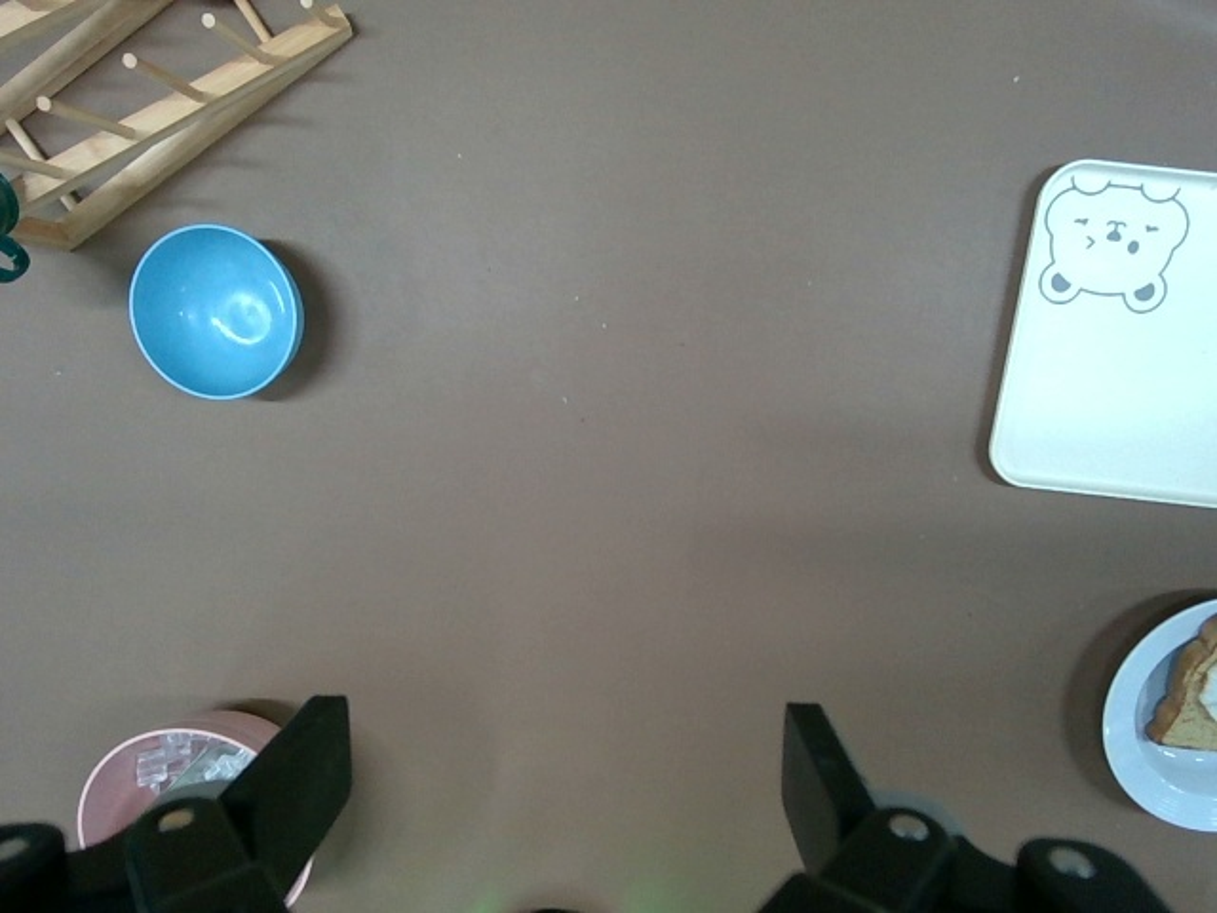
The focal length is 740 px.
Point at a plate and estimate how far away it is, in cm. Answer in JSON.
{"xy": [1109, 381], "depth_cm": 61.8}
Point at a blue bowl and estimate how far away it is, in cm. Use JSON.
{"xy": [217, 312], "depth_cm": 61.0}
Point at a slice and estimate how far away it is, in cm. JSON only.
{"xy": [1185, 721], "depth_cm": 63.9}
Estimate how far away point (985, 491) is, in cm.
63.8
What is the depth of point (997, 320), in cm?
61.3
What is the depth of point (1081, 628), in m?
0.66
